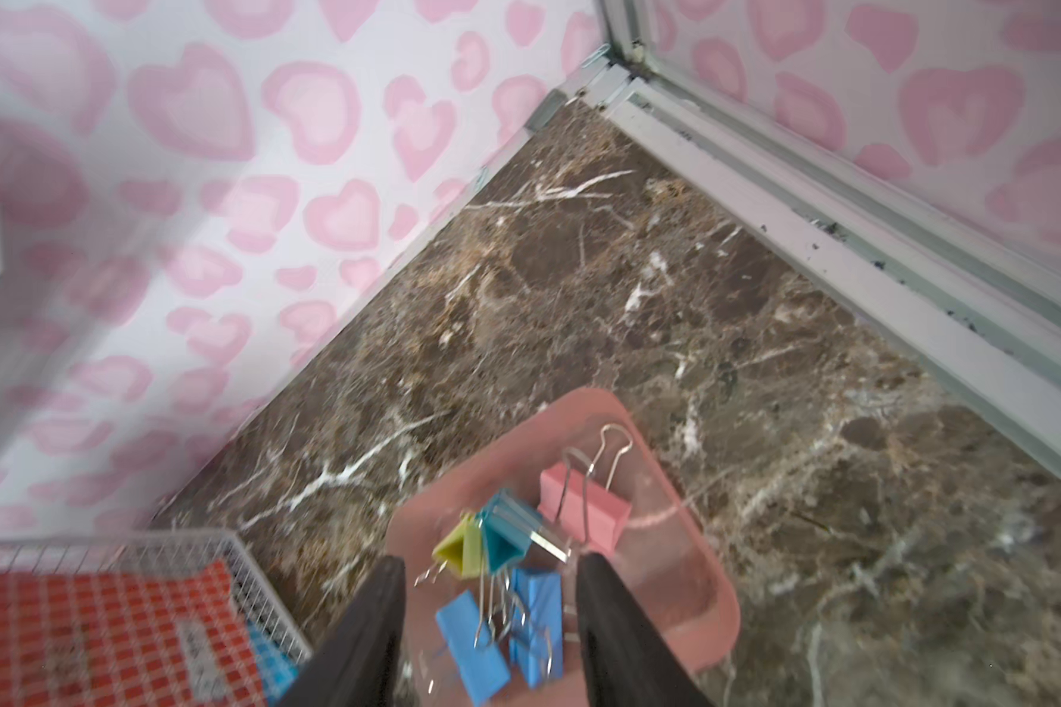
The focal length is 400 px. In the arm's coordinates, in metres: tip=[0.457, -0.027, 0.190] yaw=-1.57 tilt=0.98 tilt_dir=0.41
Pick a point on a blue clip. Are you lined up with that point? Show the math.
Blue clip: at (534, 638)
Spot straight below the gripper: (640, 553)
Gap right in the picture ~ -0.059 m
Gap up in the picture ~ -0.043 m
Picture right, in the arm's axes = (cos(yaw), sin(yaw)) = (cos(-1.57), sin(-1.57)) = (0.001, -1.000)
Picture up, in the arm's axes = (-sin(yaw), cos(yaw)) = (1.000, 0.001)
Move = gap right * picture right + gap up * picture up = -0.059 * (0.001, -1.000) + (-0.043) * (1.000, 0.001) = (-0.043, 0.059) m
New position = tip + move = (0.457, -0.027) + (-0.043, 0.059) = (0.414, 0.032) m
Length of the move = sqrt((-0.043)**2 + 0.059**2) = 0.073 m
Lined up (within 0.02 m)? 0.073 >= 0.02, so no
